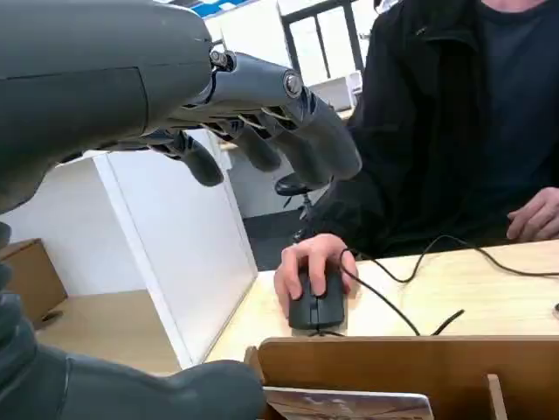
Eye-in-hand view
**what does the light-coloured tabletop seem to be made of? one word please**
wood

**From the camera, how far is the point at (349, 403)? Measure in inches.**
4.4 inches from the camera.

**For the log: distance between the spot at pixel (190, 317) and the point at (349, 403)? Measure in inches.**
About 12.6 inches apart.

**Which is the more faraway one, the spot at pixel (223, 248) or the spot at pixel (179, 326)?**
The spot at pixel (223, 248) is more distant.

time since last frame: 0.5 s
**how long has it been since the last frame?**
it's been 0.5 s since the last frame.

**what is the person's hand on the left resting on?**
it's resting on a black computer mouse on the table.

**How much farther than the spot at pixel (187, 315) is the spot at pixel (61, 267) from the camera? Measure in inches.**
It's 8.7 inches farther away.

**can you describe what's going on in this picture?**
a dark grey robot hand reaches in from the left over a light wooden table, where a person in dark clothes has a hand on a black computer mouse. there's a brown box-like thing with something flat inside at the bottom, and a white panel on the left. the background looks like a bright room with a window and a stool.

